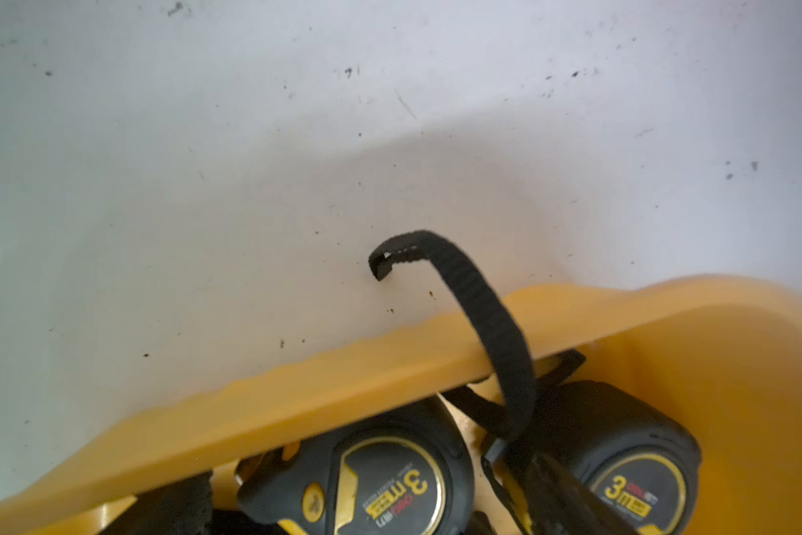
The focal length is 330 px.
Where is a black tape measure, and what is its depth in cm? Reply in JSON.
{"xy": [369, 494], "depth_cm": 9.9}
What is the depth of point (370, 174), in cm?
12.0
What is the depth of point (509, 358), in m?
0.06
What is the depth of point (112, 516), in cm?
12.7
